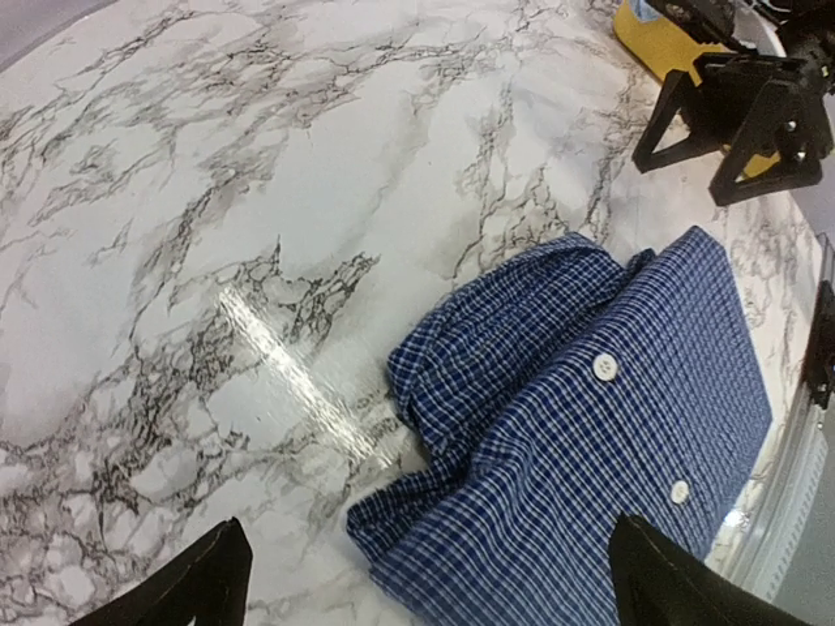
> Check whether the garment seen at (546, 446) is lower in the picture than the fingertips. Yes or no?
no
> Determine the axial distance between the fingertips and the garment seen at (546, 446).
8.7cm
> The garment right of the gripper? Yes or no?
yes
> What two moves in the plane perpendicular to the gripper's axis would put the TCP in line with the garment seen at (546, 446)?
right 5.3cm, down 4.4cm
